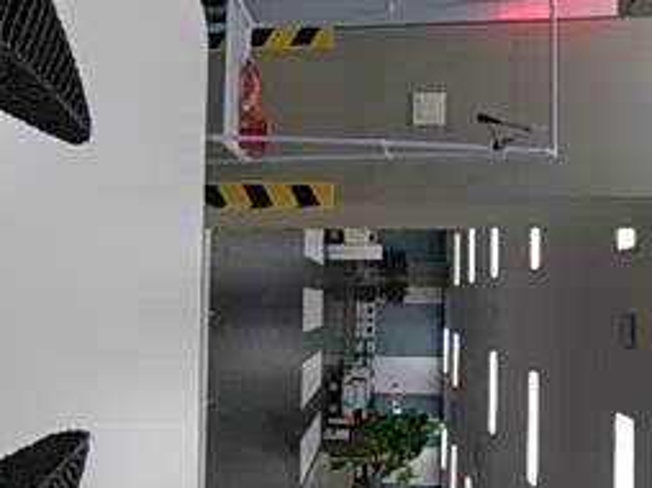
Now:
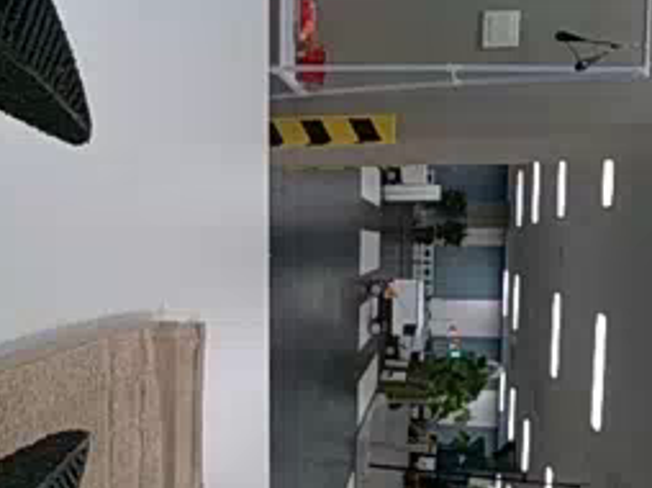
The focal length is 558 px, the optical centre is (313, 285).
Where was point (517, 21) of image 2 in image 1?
[443, 103]
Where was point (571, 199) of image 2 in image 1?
[503, 261]
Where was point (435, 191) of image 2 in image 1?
[376, 251]
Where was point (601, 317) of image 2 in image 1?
[534, 373]
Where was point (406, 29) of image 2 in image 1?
[343, 105]
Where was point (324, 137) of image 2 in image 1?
[266, 201]
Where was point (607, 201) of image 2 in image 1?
[535, 264]
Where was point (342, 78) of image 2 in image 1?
[282, 148]
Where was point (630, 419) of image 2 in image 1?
[563, 475]
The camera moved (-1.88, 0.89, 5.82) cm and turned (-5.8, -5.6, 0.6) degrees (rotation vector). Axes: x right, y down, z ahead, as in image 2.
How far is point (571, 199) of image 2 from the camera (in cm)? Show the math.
In image 1: (503, 261)
Lens distortion: small
With the camera's turn undone = (503, 261) rotated by (5.8, 5.6, -0.6) degrees = (568, 199)
Disparity in x = 568 - 571 = -3 px, too small to triangulate
Depth ≈ 748.4 cm
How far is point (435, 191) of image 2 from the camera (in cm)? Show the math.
In image 1: (376, 251)
Lens distortion: small
With the camera's turn undone = (376, 251) rotated by (5.8, 5.6, -0.6) degrees = (432, 192)
Disparity in x = 432 - 435 = -3 px, too small to triangulate
Depth ≈ 910.4 cm
